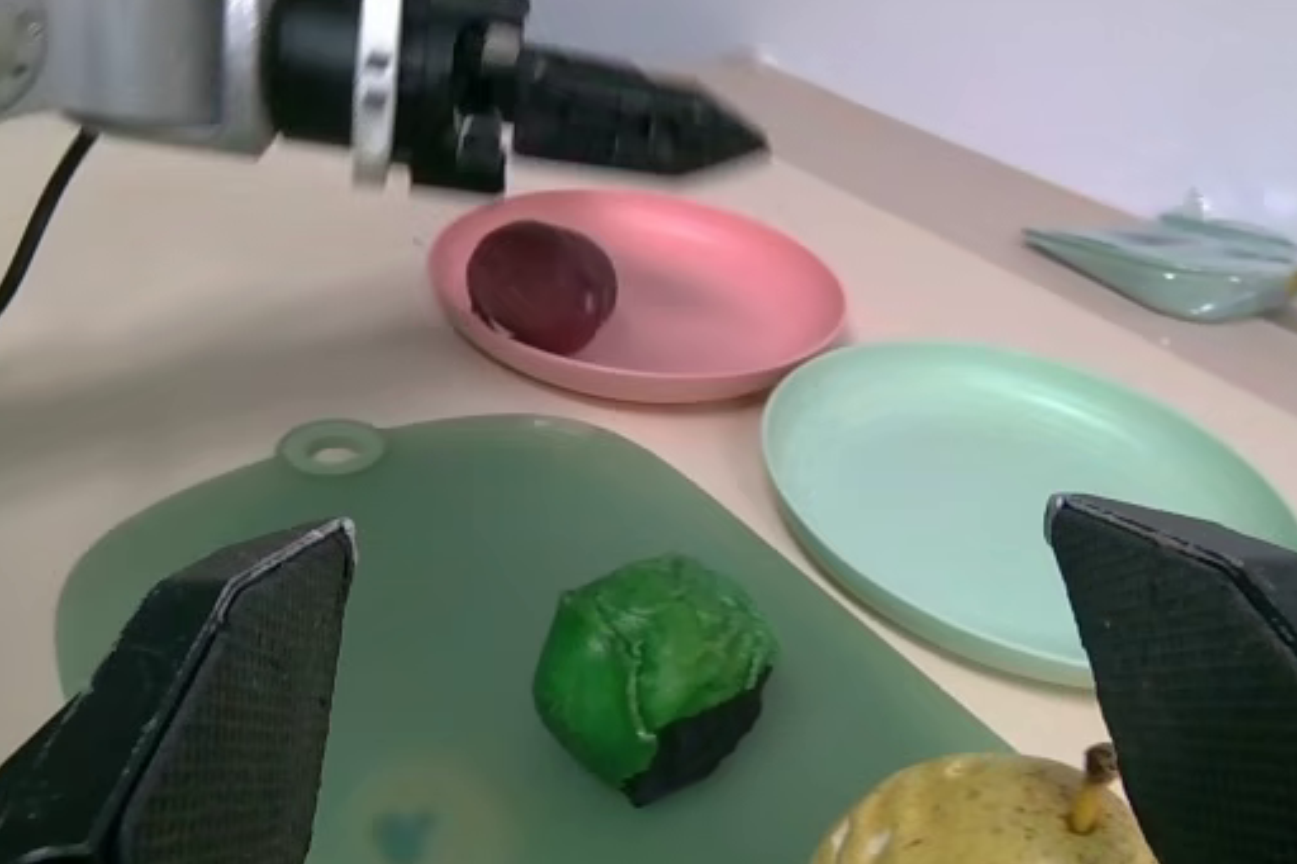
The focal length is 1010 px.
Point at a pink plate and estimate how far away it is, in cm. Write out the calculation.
Pixel: (725, 300)
Edges: (428, 262), (840, 331)
Size in the image = sqrt((840 - 428)^2 + (331 - 262)^2) = 418 px
True size ≈ 19.1 cm
Depth = focal length * true size / size in the image = 1010 * 19.1 / 418 = 46.2 cm
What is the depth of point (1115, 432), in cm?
41.5
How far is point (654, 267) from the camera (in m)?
0.518
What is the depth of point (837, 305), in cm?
46.8
